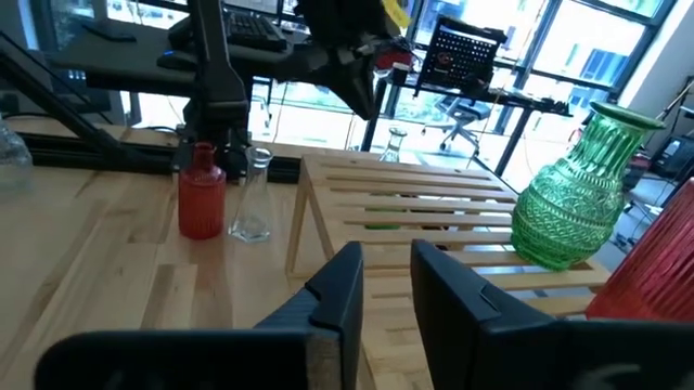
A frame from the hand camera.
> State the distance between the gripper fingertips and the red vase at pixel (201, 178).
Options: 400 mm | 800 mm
400 mm
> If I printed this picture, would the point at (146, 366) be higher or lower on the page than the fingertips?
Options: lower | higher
lower
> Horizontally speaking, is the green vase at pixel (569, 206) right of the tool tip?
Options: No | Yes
Yes
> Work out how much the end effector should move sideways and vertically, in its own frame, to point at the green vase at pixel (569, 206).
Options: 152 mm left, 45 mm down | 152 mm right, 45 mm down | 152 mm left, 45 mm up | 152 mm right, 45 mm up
152 mm right, 45 mm down
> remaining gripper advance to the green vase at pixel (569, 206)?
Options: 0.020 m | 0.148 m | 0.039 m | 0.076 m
0.148 m
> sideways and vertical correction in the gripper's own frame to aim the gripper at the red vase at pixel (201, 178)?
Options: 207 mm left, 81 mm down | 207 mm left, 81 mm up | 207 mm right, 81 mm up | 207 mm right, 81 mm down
207 mm left, 81 mm down
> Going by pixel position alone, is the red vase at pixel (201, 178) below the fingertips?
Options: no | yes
no
